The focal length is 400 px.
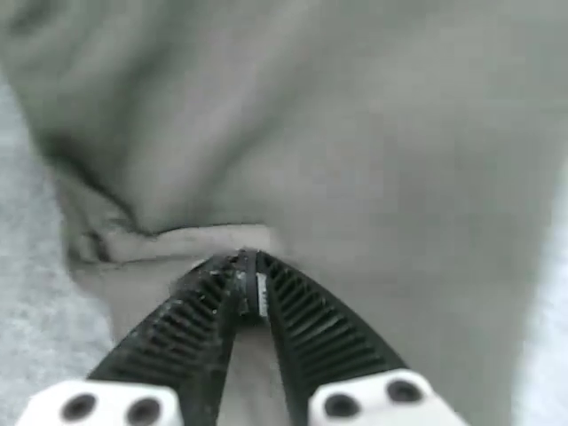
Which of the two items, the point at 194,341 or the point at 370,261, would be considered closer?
the point at 194,341

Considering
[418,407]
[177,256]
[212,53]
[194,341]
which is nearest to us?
[418,407]

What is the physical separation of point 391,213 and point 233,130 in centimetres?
5.6

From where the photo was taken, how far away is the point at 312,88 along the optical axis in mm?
118

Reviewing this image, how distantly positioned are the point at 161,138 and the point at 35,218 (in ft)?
0.17

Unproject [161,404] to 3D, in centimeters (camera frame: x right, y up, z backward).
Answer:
(-2.1, -3.5, -7.2)

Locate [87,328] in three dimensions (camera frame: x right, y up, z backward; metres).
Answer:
(-0.074, -0.047, -0.156)

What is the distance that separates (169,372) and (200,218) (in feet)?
0.19

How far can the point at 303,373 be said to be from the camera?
85 mm

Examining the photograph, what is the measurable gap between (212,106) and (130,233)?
5.2cm

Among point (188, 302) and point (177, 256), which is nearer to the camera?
point (188, 302)

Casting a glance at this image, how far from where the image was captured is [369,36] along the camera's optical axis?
0.11m

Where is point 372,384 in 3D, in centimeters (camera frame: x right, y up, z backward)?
(1.8, -3.3, -7.6)

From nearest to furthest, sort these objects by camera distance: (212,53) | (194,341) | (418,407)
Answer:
(418,407) → (194,341) → (212,53)

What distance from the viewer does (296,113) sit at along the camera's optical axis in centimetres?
12.0

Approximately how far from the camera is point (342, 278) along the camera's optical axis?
137 mm

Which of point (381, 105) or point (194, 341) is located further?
point (381, 105)

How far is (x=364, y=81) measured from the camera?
11.6 centimetres

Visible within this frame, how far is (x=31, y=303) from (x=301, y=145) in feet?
0.38

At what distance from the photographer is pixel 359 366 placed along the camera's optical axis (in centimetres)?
8.5

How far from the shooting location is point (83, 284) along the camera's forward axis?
0.14 metres

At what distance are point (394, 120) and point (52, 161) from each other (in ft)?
0.34

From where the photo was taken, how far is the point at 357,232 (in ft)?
0.43
